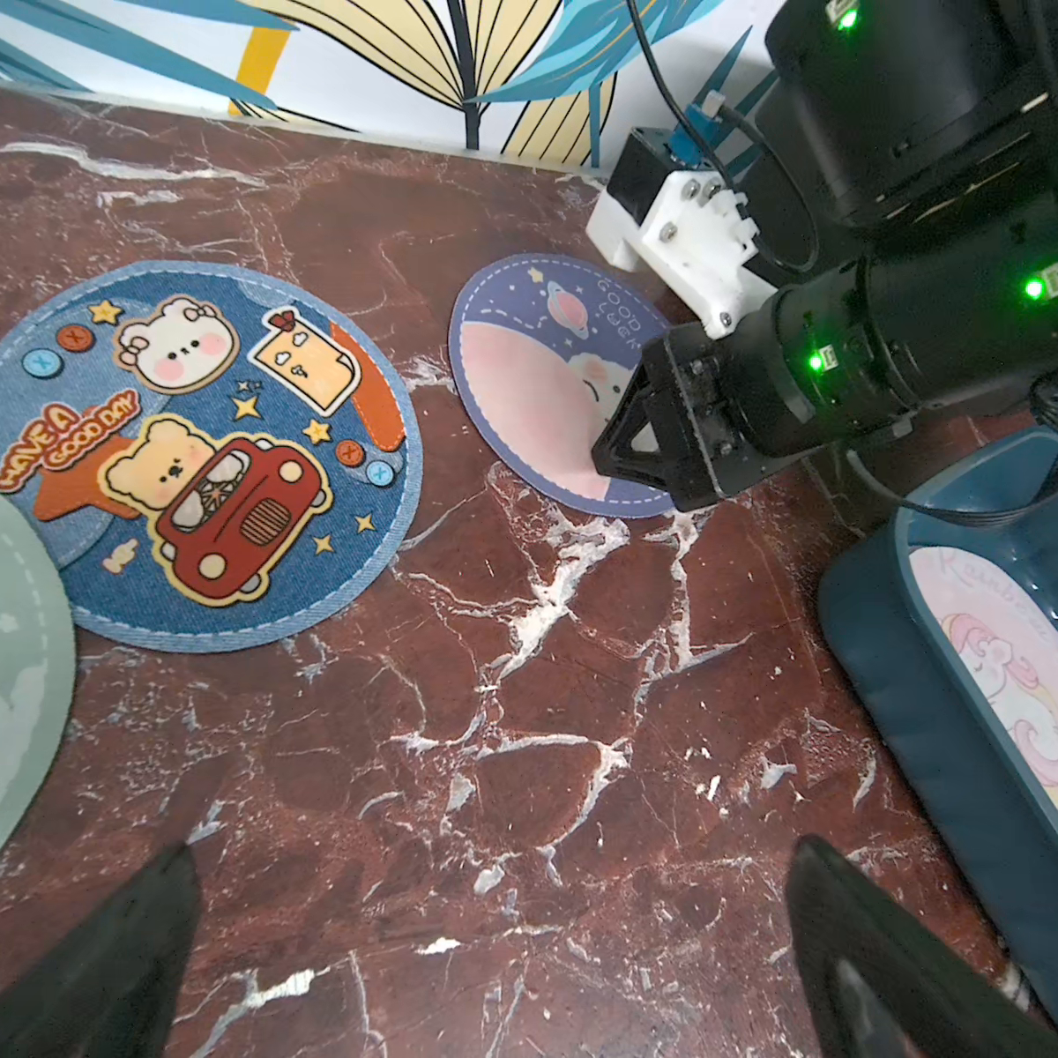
what sideways direction should the red car move in to be centred in the image horizontally?
Options: right | left
right
Quick one: the red car narrower than 110 millimeters?
Options: No | Yes
Yes
